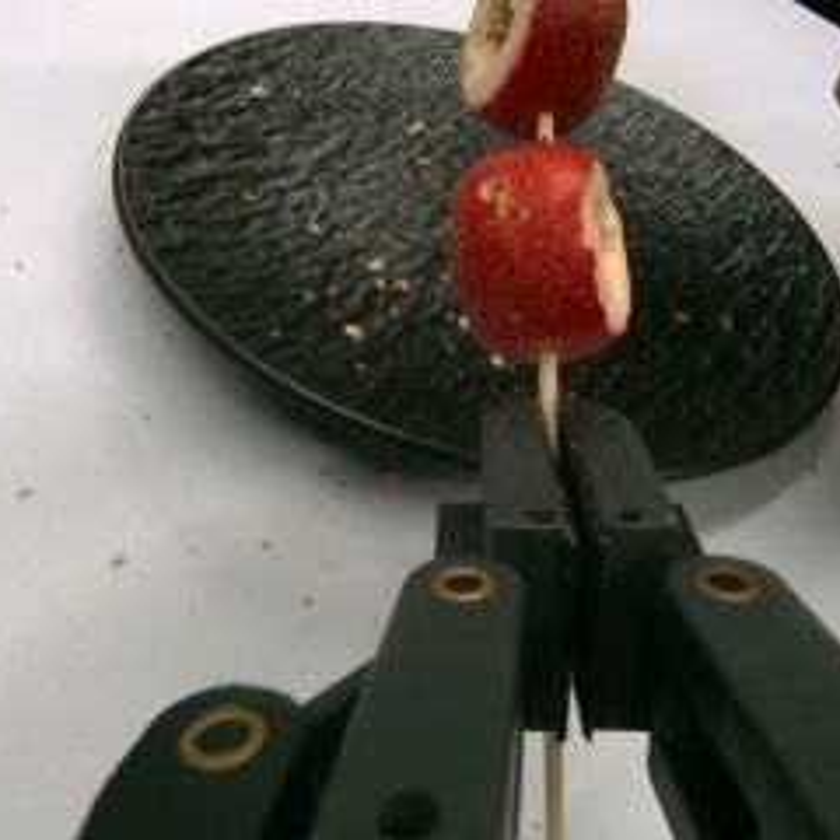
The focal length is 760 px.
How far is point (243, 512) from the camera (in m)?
0.155
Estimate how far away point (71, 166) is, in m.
0.216
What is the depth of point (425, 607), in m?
0.069
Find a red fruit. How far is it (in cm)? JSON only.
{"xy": [537, 222], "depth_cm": 9.0}
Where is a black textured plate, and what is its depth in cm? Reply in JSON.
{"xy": [299, 145], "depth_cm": 22.8}
